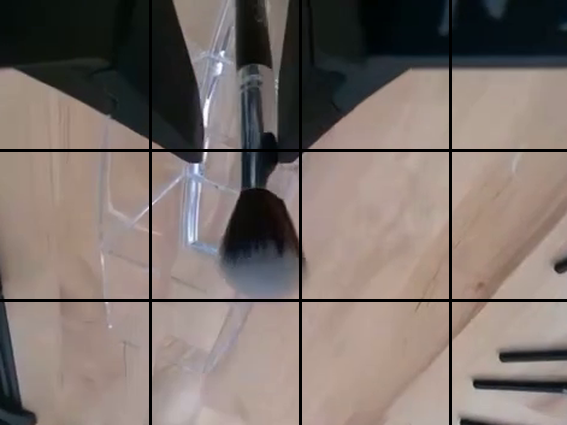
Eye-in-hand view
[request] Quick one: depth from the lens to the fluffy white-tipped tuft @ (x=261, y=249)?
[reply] 8.9 centimetres.
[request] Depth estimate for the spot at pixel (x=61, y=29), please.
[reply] 4.6 centimetres.
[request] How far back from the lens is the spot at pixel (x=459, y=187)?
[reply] 19.7 centimetres.
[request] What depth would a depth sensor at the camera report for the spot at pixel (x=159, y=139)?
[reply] 8.6 centimetres.
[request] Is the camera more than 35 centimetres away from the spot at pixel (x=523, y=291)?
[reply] No.
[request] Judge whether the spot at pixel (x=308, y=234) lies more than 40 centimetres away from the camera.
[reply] No.
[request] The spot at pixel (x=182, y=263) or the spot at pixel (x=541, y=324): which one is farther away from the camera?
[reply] The spot at pixel (x=182, y=263).
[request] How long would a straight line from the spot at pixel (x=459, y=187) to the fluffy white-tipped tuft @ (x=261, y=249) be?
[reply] 14.4 centimetres.
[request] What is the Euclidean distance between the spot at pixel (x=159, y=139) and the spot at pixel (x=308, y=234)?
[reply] 15.6 centimetres.
